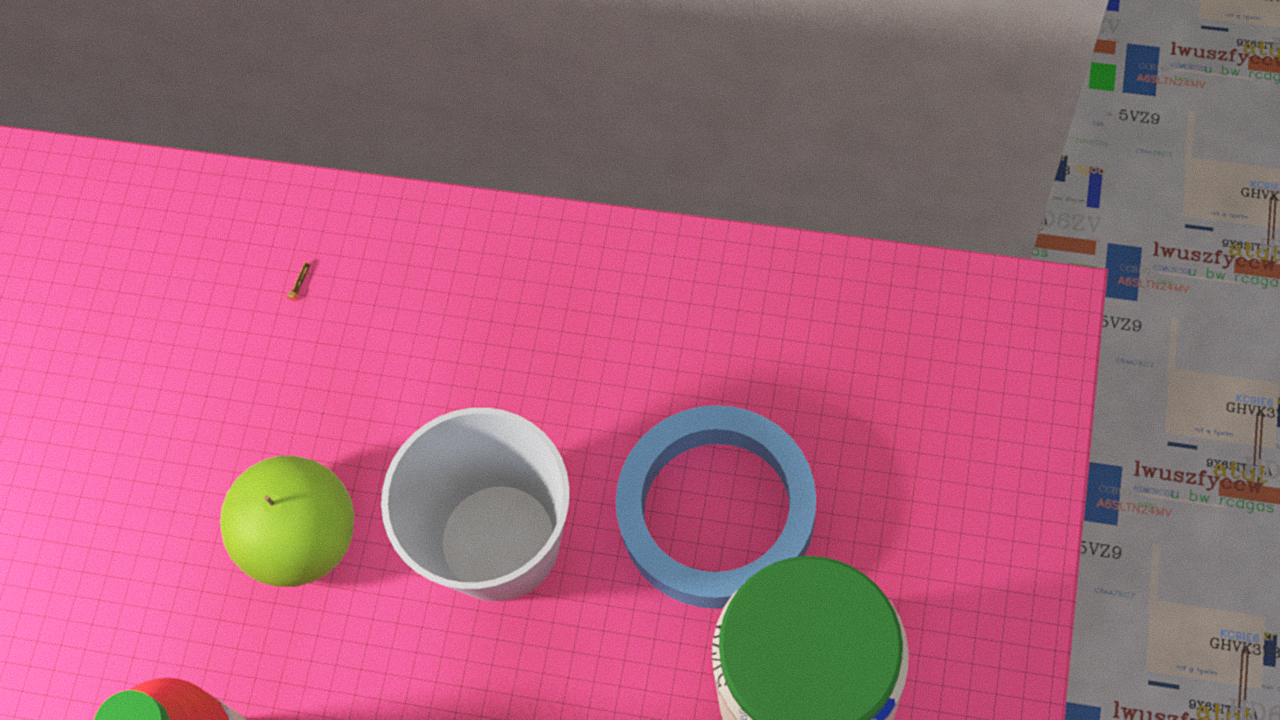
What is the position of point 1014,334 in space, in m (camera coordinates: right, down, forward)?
(0.200, -0.014, 0.973)

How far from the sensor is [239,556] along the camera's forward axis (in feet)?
2.983

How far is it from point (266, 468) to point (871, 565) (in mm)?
311

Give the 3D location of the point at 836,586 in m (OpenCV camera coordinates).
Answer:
(0.087, 0.101, 0.807)

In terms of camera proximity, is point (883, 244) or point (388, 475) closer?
point (388, 475)

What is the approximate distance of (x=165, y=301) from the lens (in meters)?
1.017

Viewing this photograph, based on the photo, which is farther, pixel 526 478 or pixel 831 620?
pixel 526 478

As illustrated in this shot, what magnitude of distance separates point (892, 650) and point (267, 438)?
0.373m

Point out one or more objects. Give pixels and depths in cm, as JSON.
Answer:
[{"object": "jar", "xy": [809, 645], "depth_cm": 79.8}]

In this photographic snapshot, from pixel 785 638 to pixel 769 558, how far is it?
0.114 m

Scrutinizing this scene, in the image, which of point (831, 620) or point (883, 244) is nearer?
point (831, 620)

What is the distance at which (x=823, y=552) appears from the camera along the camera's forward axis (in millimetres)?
936

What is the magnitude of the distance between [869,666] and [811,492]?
14.7 cm

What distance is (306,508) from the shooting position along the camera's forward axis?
2.964 ft

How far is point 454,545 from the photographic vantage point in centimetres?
94.8

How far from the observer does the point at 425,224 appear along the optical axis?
102.3cm

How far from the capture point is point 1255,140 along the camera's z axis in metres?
1.846

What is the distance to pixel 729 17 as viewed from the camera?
1417 mm
